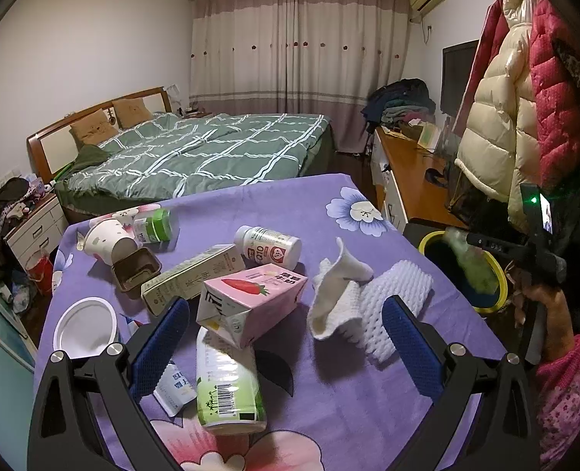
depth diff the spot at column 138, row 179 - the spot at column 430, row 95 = -35.9 inches.
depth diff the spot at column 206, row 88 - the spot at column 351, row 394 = 101.9 inches.
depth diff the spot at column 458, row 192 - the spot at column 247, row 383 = 22.8 inches.
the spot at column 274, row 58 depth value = 95.0 inches.
